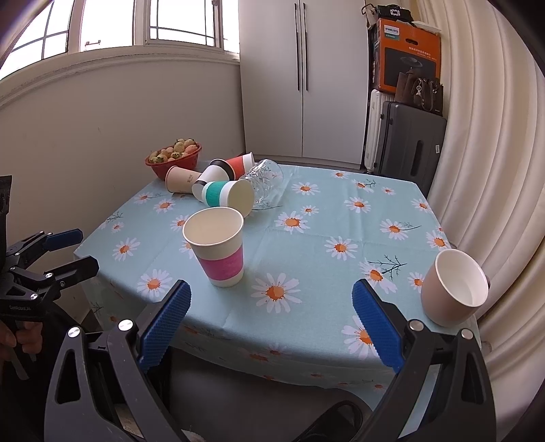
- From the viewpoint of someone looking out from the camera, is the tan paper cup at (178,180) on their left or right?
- Left.
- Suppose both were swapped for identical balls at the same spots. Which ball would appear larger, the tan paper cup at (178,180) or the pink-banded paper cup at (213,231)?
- The pink-banded paper cup.
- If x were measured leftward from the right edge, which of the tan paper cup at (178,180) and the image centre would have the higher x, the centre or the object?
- The object.
